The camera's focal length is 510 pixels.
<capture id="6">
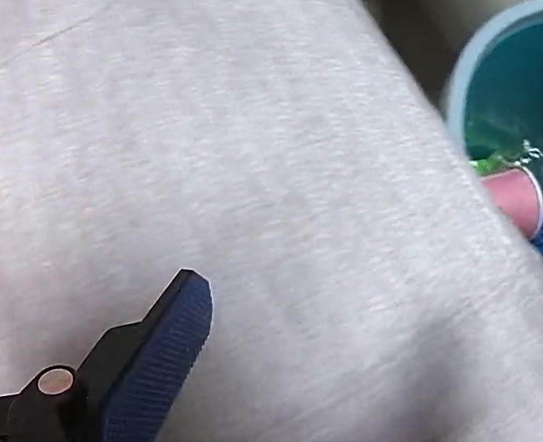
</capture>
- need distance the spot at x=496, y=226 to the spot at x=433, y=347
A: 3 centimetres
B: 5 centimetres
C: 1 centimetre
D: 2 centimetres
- B: 5 centimetres
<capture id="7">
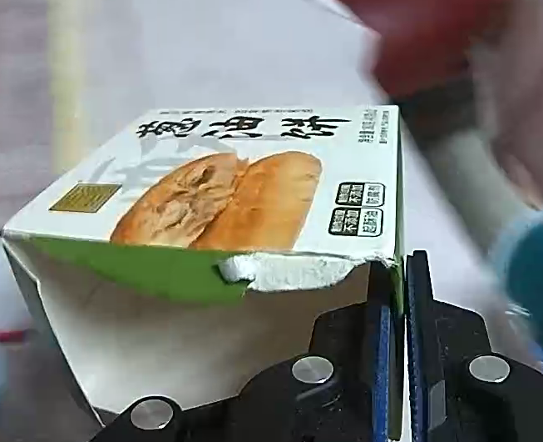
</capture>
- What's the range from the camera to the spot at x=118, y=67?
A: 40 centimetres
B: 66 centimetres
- A: 40 centimetres
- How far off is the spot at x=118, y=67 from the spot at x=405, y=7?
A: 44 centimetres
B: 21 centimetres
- A: 44 centimetres
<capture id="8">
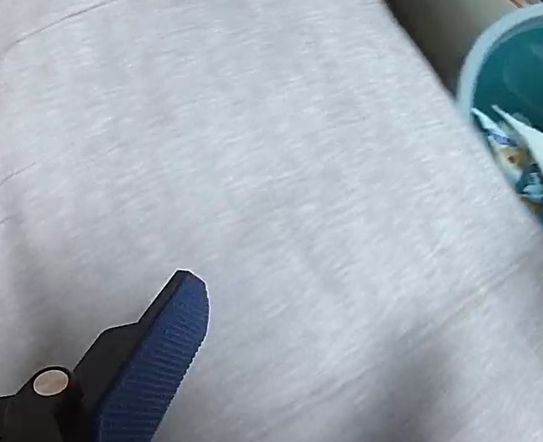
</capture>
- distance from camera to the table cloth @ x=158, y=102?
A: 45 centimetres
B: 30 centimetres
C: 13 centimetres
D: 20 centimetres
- D: 20 centimetres
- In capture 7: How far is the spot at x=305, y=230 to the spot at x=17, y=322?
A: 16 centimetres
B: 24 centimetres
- B: 24 centimetres
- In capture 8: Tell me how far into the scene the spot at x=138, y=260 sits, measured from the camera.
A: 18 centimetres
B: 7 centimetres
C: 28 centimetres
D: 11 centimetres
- A: 18 centimetres
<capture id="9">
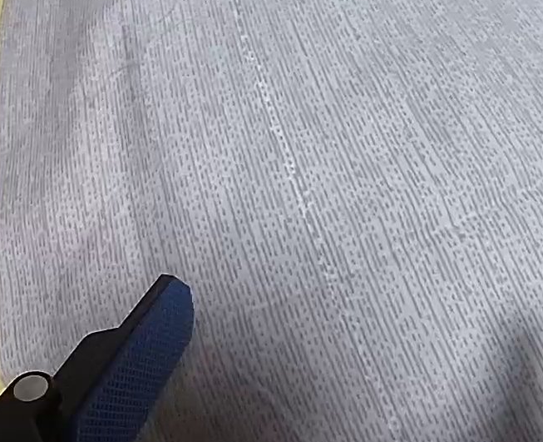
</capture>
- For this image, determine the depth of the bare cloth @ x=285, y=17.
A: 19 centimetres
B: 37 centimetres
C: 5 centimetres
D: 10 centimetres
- A: 19 centimetres
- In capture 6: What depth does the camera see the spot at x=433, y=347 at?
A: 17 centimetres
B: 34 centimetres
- A: 17 centimetres
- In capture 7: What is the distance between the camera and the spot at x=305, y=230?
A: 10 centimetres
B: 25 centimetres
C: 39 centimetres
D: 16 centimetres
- A: 10 centimetres
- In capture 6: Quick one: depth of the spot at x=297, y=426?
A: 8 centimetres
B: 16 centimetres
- B: 16 centimetres
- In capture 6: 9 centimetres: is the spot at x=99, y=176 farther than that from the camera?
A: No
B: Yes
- B: Yes
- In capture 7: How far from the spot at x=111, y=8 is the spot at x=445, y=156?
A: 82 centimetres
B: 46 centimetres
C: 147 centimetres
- A: 82 centimetres
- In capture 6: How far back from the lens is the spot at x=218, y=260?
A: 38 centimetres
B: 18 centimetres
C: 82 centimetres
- B: 18 centimetres
